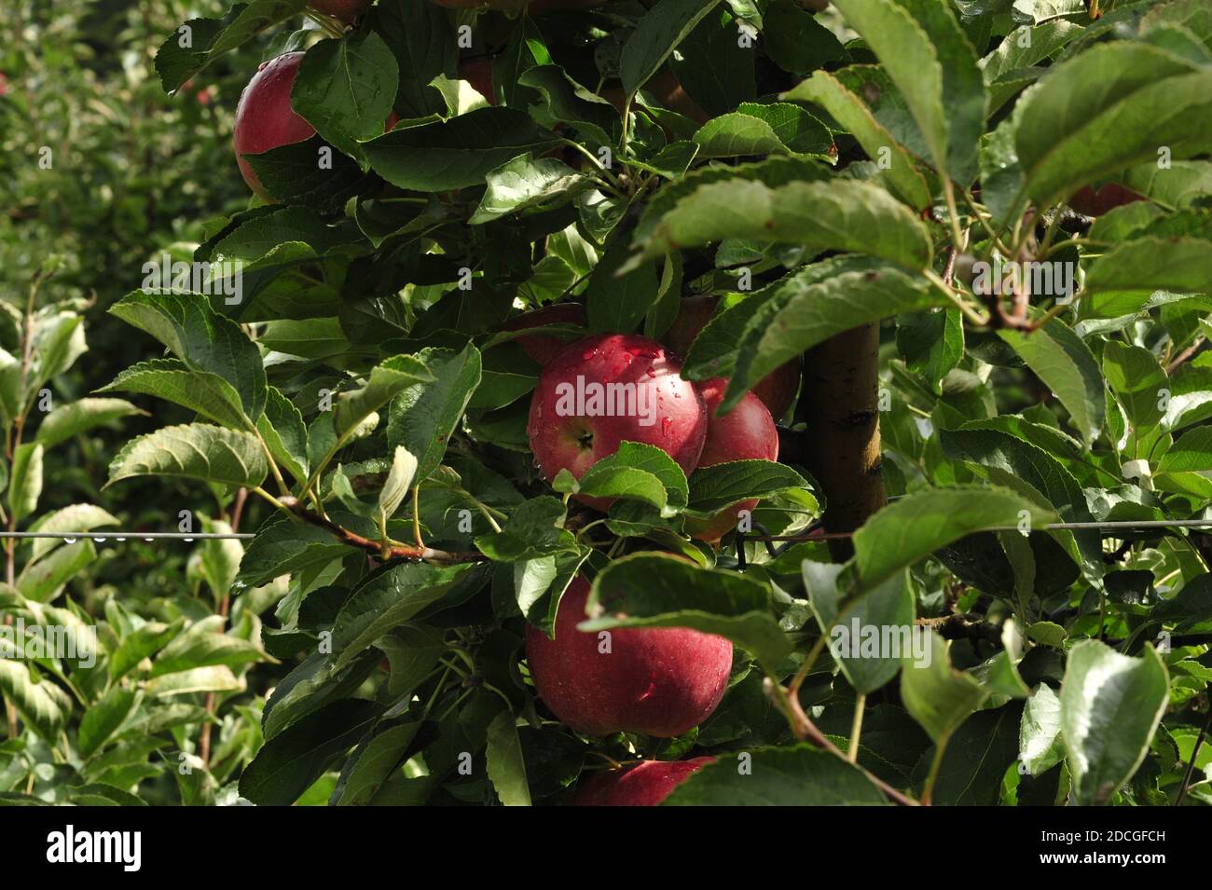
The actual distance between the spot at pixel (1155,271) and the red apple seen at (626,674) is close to twenty-seven centimetres.
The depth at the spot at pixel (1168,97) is sixty centimetres.
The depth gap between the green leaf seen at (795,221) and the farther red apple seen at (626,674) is seventeen centimetres.
